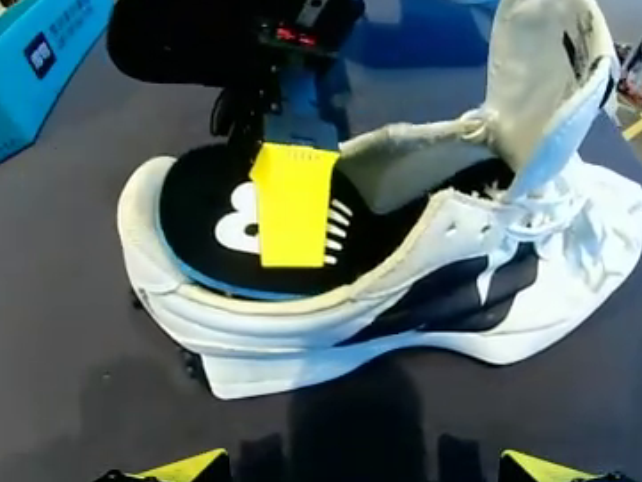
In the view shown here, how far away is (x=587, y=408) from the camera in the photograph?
0.541ft

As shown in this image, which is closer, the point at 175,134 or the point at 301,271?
the point at 301,271

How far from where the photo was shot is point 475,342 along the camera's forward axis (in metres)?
0.17

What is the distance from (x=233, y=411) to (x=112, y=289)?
0.408ft

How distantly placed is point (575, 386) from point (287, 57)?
0.753 feet

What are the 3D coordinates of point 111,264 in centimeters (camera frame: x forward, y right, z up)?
(24.3, -15.2, -1.0)

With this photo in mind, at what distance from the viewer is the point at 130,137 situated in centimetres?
31.3

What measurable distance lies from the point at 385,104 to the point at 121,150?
0.771 feet

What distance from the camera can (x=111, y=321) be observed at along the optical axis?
220 mm

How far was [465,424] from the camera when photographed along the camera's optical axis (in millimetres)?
171

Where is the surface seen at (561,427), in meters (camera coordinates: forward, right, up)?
(0.162, 0.136, -0.102)

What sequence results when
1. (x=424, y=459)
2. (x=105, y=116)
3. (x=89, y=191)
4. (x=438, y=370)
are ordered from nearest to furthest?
(x=424, y=459) < (x=438, y=370) < (x=89, y=191) < (x=105, y=116)

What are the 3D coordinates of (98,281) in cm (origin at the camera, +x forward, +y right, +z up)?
(23.7, -16.1, -2.1)

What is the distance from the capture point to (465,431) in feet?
0.55

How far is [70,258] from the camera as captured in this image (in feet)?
0.82

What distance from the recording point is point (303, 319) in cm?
12.2

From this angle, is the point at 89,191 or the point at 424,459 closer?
the point at 424,459

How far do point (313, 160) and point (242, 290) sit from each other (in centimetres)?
4.7

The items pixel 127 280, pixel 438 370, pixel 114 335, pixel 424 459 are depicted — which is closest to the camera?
pixel 424 459

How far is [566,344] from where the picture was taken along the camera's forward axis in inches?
7.37

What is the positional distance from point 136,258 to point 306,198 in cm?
6.0

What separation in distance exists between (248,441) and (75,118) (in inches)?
15.67

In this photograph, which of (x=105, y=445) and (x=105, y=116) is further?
(x=105, y=116)
